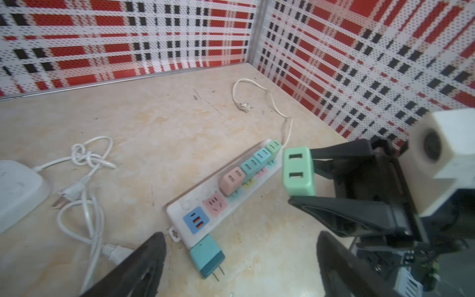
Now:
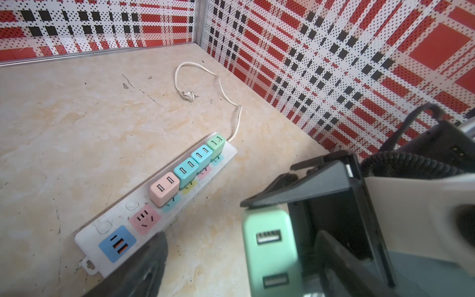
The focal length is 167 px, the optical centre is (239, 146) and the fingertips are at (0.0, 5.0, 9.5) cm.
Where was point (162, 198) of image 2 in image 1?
[231, 188]
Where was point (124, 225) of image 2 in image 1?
[200, 206]
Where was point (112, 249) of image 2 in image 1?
[192, 223]
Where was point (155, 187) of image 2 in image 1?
[227, 178]
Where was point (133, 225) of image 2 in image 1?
[207, 207]
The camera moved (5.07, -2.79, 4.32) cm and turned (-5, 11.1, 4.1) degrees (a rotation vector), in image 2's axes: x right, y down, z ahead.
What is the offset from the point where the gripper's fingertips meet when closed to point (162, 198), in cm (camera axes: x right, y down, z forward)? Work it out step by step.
Match in image 1: (231, 188)
Lens distortion: small
Without the rotation = (231, 188) rotated by (5, -11.1, -4.1) degrees = (201, 175)
Shift in x = 201 - 162 = 39 px
Pixels from centre = 201 - 239 = -38 px
Depth = (focal length * move right - pixels from centre * move ahead) / shift = (167 * 5.07 - (-38) * 4.32) / 39 = (846.69 - (-164.16)) / 39 = 1010.85 / 39 = 25.9 cm
Right of the camera ~ -12.1 cm
Down from the camera ~ 7.5 cm
Offset = (right, down, depth) - fingertips = (-12.1, 7.5, 25.9) - (0.0, 5.0, 9.5) = (-12.1, 2.5, 16.4) cm
Between the fingers? no
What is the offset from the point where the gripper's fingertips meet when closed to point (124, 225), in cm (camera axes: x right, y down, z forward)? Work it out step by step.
Match in image 1: (200, 206)
Lens distortion: small
Without the rotation = (200, 206) rotated by (5, -11.1, -4.1) degrees = (170, 197)
Shift in x = 170 - 124 = 46 px
Pixels from centre = 170 - 239 = -69 px
Depth = (focal length * move right - pixels from centre * move ahead) / shift = (167 * 5.07 - (-69) * 4.32) / 46 = (846.69 - (-298.08)) / 46 = 1144.77 / 46 = 24.9 cm
Right of the camera ~ -17.4 cm
Down from the camera ~ 11.0 cm
Offset = (right, down, depth) - fingertips = (-17.4, 11.0, 24.9) - (0.0, 5.0, 9.5) = (-17.4, 6.0, 15.4) cm
Between the fingers? no
